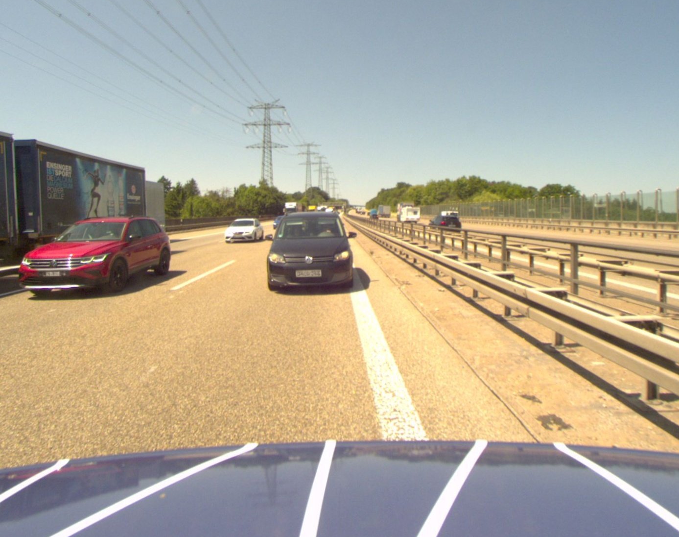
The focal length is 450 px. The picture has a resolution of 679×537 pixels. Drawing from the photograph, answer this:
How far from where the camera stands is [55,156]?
1345 cm

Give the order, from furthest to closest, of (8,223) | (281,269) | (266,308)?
(8,223) → (281,269) → (266,308)

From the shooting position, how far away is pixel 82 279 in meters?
8.79

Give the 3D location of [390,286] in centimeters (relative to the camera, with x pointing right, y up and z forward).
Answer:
(111, -36, 1015)

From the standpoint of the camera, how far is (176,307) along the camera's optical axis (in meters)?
8.51

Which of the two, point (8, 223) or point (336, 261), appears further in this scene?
point (8, 223)

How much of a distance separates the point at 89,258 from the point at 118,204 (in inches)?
386

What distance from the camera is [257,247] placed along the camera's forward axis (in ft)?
76.6

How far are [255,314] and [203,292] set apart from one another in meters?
2.73

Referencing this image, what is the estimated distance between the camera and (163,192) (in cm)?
3054

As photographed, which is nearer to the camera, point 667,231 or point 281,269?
point 281,269

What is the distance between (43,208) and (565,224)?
4351 cm

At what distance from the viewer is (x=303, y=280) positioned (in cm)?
856

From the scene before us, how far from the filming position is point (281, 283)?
8512mm

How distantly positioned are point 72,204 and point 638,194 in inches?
1504

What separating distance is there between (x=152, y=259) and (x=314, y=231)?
4167mm

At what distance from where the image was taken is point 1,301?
9595mm

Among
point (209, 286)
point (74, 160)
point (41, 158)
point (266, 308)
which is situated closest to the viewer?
point (266, 308)

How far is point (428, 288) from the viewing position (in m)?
9.29

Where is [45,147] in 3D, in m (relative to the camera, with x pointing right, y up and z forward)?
(-8.90, 3.65, 12.91)

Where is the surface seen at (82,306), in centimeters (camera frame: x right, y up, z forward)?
(-502, -72, 870)

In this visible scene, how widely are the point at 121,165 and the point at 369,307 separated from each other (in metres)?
14.4

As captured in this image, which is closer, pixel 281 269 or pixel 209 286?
pixel 281 269
